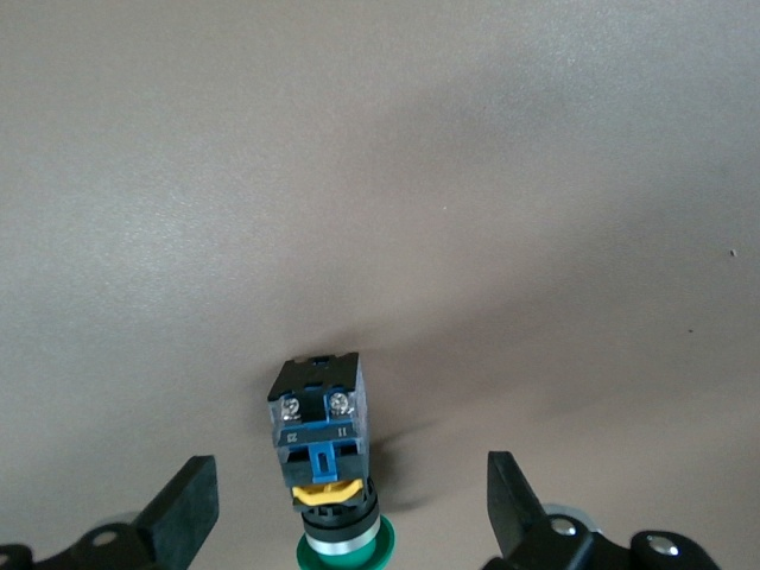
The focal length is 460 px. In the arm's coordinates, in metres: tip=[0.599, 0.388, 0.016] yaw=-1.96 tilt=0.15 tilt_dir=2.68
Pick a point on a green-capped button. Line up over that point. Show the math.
Green-capped button: pixel (324, 445)
Going straight down, the gripper lands at: (354, 464)
Error right in the picture ≈ -0.008 m
Error up in the picture ≈ 0.017 m
Picture right, in the arm's axes = (cos(yaw), sin(yaw)) = (cos(-1.96), sin(-1.96)) = (-0.379, -0.925)
Picture up, in the arm's axes = (-sin(yaw), cos(yaw)) = (0.925, -0.379)
Move = error right × picture right + error up × picture up = -0.008 × (-0.379, -0.925) + 0.017 × (0.925, -0.379) = (0.019, 0.001) m
New position = tip + move = (0.599, 0.388) + (0.019, 0.001) = (0.618, 0.389) m
Length of the move = √(0.019² + 0.001²) = 0.019 m
Lined up before the move (within 0.02 m)? 0.019 < 0.02, so yes
